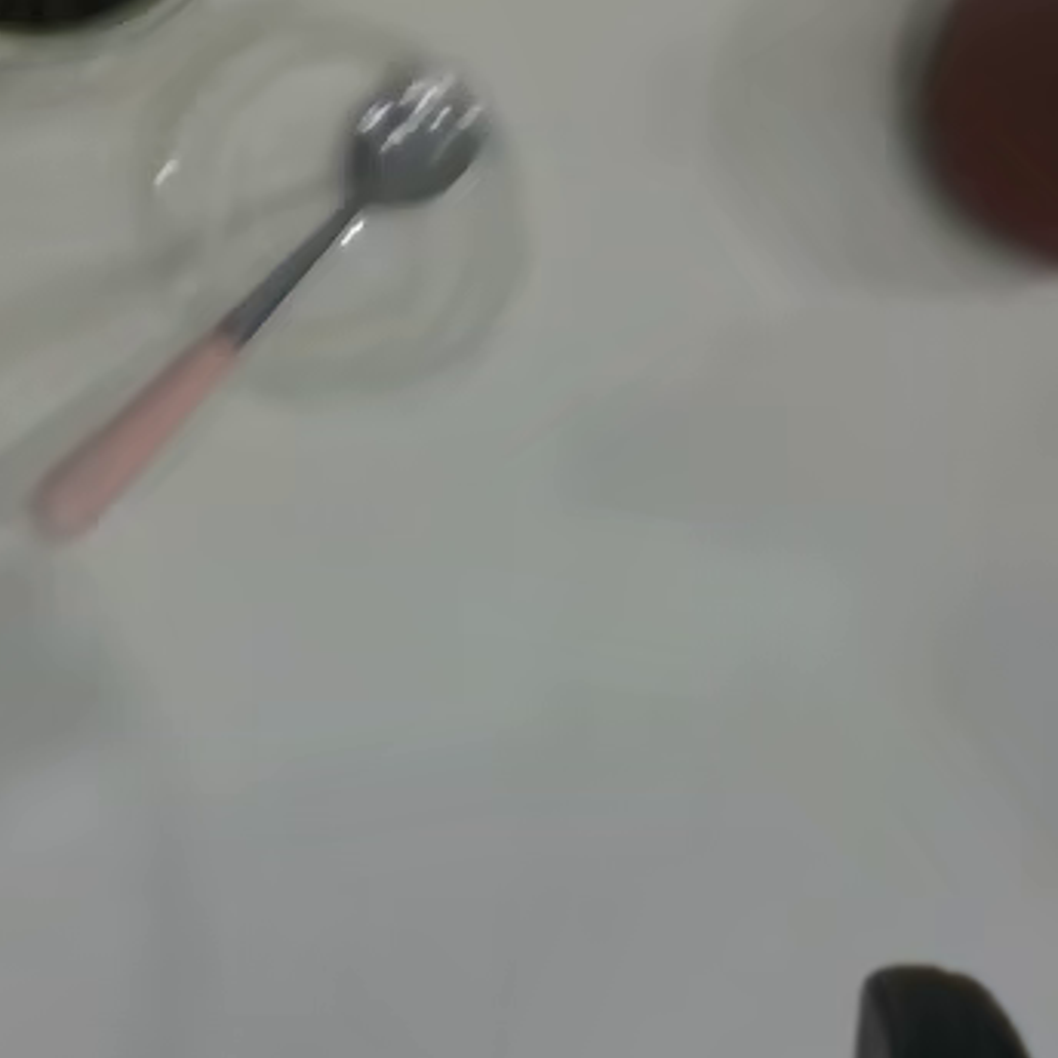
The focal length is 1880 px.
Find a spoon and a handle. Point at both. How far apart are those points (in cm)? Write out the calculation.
Spoon: pixel (419, 130), depth ≈ 43.9 cm
Handle: pixel (72, 499), depth ≈ 42.0 cm
Offset in the image plane ≈ 11.6 cm
Depth offset = 43.9 - 42.0 = 1.9 cm
Distance = √(offset in the image plane² + depth offset²) = √(11.6² + 1.9²) = 11.8 cm
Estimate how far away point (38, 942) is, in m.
0.43
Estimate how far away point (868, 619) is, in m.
0.51
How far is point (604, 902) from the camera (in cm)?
48.6
